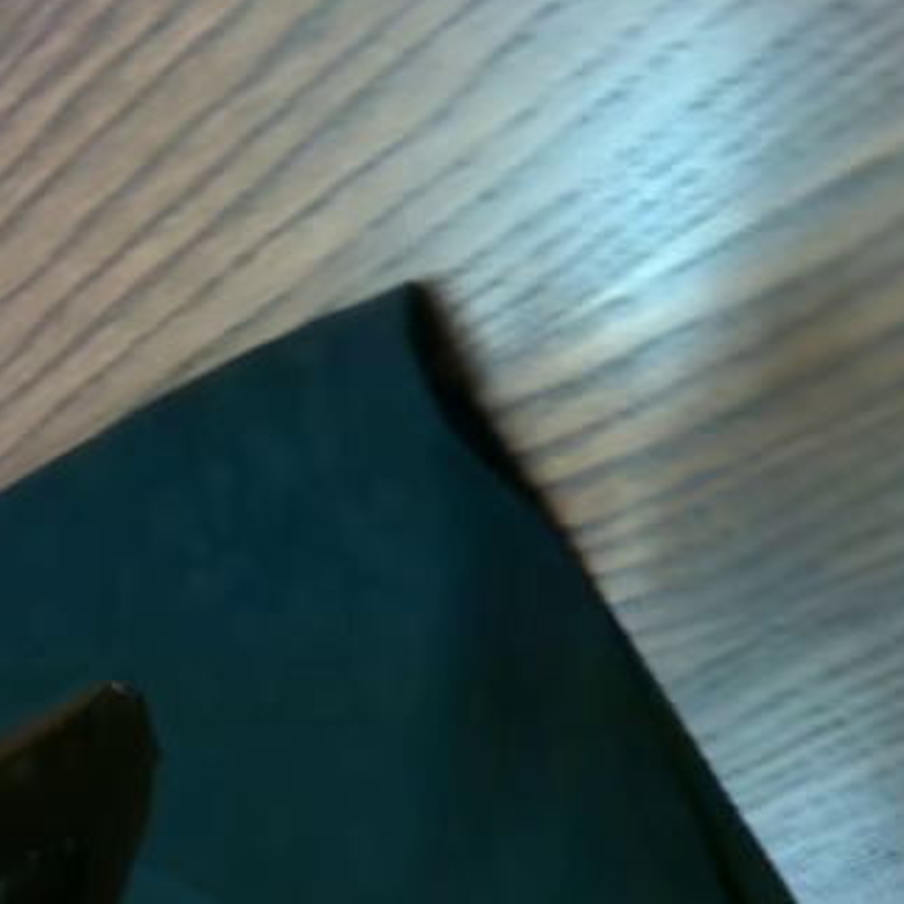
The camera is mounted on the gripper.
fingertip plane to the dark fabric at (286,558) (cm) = 9.1
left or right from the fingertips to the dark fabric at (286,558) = left
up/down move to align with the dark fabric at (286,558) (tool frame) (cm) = 4.2 down
